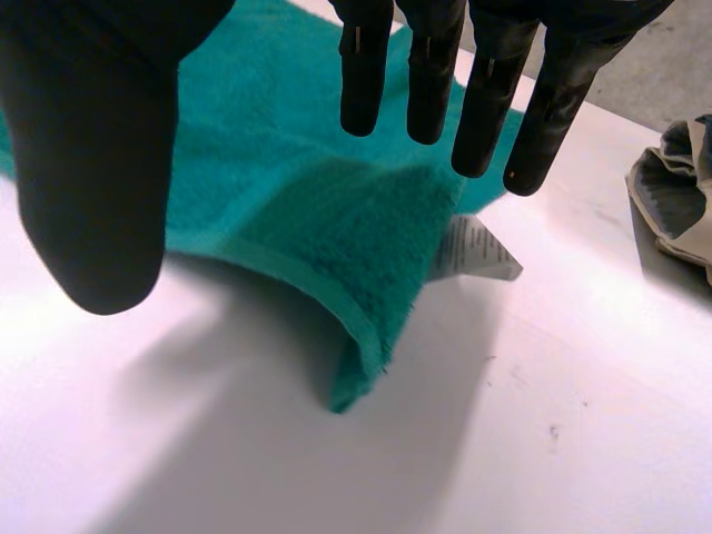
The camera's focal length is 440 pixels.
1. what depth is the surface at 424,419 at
The camera is 14.5 cm from the surface at 424,419.
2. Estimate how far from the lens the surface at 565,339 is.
Somewhere near 19.6 cm.
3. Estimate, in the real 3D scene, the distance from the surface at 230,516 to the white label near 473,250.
Roughly 16.9 cm in a straight line.
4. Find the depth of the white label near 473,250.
23.0 cm, roughly.
